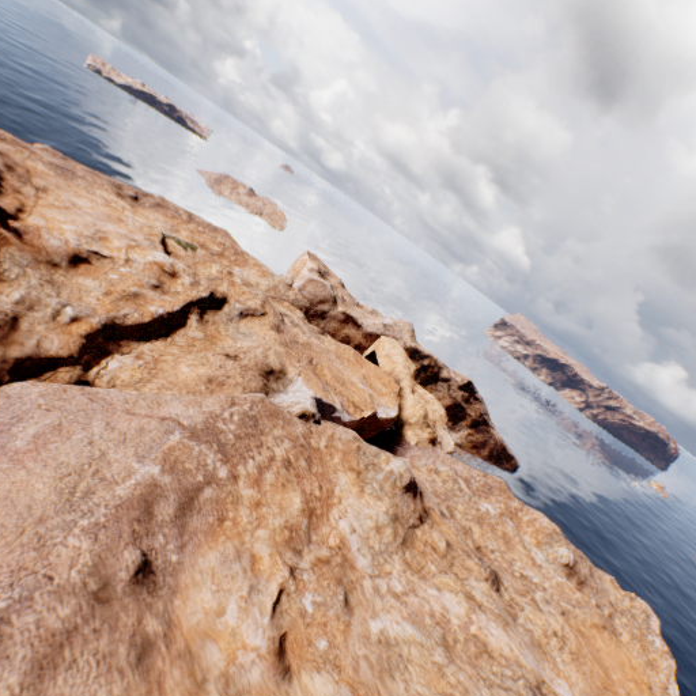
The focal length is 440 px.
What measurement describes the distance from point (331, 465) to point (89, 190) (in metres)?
35.9

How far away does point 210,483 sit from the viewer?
1969 centimetres

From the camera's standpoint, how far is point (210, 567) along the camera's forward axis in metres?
17.0

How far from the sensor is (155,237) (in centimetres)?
4366

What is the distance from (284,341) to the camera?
42360 millimetres

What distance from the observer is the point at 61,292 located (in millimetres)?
27720

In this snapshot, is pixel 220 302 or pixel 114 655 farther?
pixel 220 302

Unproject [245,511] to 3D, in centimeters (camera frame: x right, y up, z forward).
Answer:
(-491, -784, 2018)

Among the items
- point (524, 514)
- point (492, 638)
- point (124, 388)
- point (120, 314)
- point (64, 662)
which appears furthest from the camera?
point (524, 514)

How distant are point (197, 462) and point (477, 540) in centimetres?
2472

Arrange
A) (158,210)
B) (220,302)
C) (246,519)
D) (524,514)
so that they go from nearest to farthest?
(246,519), (220,302), (524,514), (158,210)

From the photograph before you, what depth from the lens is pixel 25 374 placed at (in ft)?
72.8

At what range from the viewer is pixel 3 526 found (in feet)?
48.2

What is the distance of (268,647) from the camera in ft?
53.2

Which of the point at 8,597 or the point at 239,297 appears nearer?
the point at 8,597

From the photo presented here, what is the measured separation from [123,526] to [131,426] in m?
6.43

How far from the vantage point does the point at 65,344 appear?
80.9 ft

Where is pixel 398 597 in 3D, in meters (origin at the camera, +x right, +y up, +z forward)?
(2.69, -13.35, 22.76)

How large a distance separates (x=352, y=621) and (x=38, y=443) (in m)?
16.4

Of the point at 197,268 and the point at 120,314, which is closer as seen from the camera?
the point at 120,314

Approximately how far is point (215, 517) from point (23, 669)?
8.47 metres

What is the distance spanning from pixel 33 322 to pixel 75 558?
16.0 meters

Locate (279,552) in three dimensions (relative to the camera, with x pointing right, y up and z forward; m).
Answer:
(-3.26, -9.69, 19.96)
